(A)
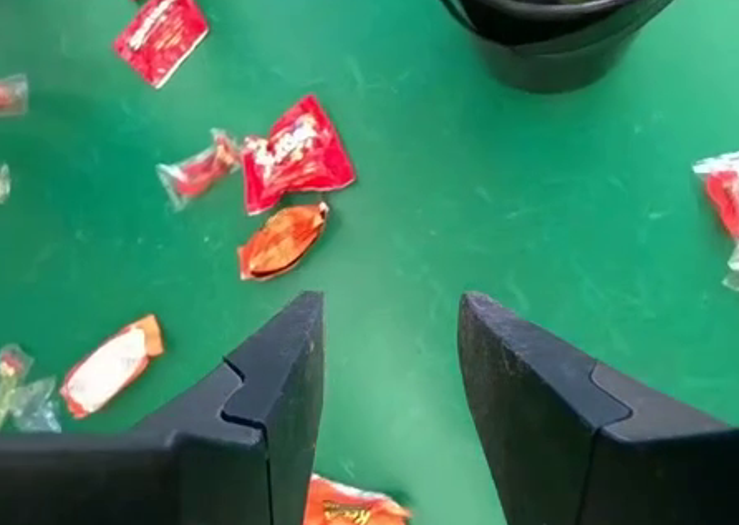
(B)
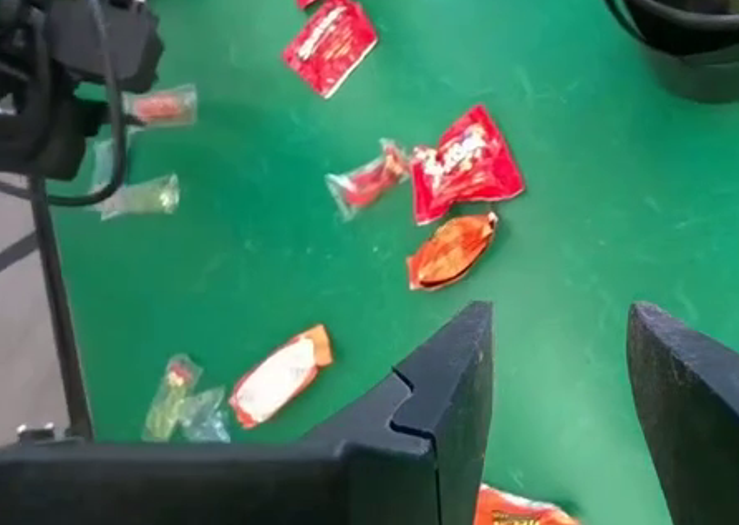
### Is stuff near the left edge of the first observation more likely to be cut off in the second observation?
No.

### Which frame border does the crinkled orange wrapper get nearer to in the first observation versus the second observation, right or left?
Left.

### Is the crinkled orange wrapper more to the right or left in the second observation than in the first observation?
Right.

